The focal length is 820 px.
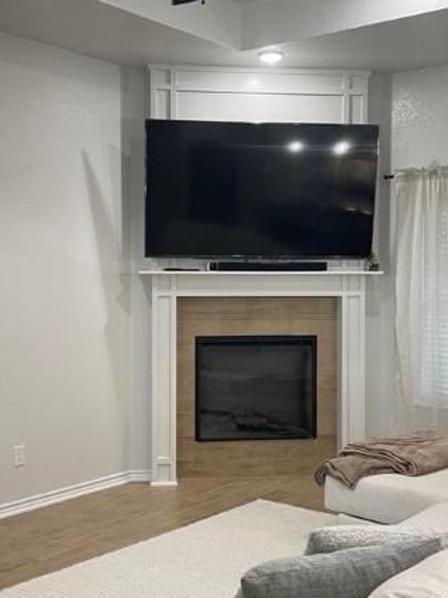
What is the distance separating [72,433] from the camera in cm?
511

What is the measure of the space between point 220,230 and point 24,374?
59.7 inches

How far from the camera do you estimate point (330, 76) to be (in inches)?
216

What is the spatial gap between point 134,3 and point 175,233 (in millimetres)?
1443

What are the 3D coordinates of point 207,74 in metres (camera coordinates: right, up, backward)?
(-0.11, 1.47, -5.40)

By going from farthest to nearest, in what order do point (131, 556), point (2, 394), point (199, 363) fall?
point (199, 363), point (2, 394), point (131, 556)

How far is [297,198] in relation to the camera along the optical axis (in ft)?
17.5

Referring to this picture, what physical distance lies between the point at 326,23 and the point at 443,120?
1132mm

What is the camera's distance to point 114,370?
5.39 meters

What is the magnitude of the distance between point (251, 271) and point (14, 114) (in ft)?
5.80

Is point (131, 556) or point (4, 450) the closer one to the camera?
point (131, 556)

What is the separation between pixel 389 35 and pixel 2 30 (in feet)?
7.14

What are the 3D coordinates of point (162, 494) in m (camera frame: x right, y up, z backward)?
(-0.38, -1.21, -5.11)

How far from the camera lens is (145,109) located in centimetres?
543

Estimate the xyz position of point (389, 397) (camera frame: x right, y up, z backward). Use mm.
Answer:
(1136, -672, -5659)

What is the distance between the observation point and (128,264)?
546 centimetres

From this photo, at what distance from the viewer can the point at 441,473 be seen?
386 centimetres

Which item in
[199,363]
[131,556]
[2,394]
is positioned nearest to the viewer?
[131,556]

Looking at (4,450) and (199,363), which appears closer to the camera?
(4,450)

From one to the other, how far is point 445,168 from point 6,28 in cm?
278

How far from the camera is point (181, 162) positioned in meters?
5.22

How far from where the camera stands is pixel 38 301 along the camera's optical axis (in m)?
4.90

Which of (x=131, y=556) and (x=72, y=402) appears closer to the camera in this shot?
(x=131, y=556)
